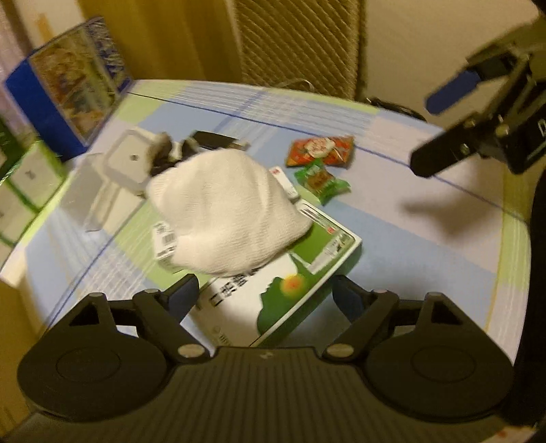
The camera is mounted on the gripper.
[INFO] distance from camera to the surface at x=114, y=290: 20.8 cm
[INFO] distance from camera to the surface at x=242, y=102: 35.2 cm
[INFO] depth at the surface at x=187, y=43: 66.1 cm
